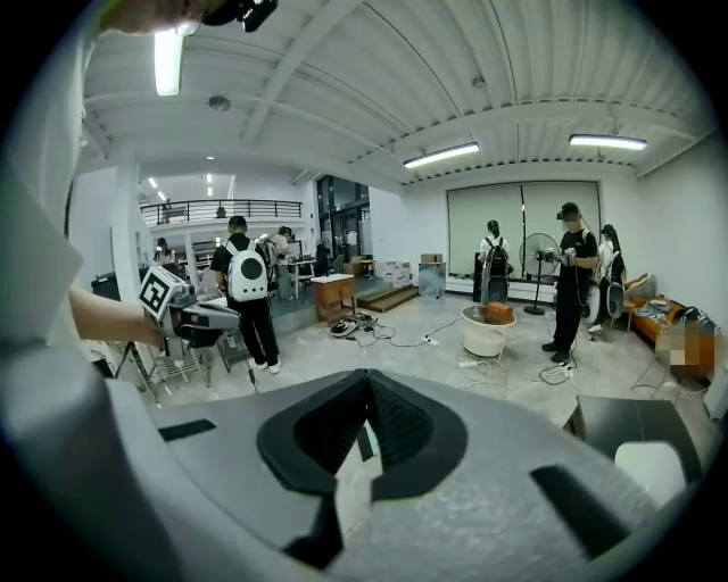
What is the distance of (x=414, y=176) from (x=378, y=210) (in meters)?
1.700

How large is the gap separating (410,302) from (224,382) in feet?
11.256

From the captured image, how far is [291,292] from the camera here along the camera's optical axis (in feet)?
11.371

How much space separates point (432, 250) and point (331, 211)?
15.981 feet

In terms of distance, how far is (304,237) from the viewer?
27.756 ft

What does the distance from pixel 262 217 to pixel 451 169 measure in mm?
7616

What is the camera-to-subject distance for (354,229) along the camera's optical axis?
6.458m

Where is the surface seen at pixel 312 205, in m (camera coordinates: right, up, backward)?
(-2.657, 3.887, -7.698)

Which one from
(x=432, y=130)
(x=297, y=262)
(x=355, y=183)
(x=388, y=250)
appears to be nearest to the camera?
(x=432, y=130)

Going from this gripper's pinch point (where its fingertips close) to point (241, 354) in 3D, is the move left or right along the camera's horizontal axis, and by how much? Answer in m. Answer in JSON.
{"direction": "left", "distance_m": 1.536}

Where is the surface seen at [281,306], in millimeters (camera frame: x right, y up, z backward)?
(-1583, -397, -2977)

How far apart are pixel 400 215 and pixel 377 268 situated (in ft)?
5.776

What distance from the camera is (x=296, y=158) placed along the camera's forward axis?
2.211 meters

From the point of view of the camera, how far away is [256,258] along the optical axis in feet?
4.506

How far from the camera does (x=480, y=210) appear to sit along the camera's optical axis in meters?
3.360

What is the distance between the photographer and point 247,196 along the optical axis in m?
6.384

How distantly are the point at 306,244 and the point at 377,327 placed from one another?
23.223 feet

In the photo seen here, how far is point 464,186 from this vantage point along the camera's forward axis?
3406mm

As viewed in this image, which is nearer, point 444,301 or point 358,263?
point 444,301

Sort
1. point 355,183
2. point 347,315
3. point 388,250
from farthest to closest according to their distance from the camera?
1. point 355,183
2. point 388,250
3. point 347,315

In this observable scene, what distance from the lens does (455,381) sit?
135.6 centimetres

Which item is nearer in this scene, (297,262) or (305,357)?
(305,357)

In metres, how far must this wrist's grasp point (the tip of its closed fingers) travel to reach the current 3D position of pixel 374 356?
1.956

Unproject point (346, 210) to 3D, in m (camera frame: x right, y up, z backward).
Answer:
(-0.818, 2.959, -6.495)

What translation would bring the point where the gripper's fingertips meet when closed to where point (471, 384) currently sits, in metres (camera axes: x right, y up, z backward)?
(0.949, -0.849, -1.172)

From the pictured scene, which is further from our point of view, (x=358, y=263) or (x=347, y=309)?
(x=358, y=263)

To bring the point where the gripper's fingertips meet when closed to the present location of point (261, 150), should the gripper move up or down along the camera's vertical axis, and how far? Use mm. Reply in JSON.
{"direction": "up", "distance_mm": 1936}
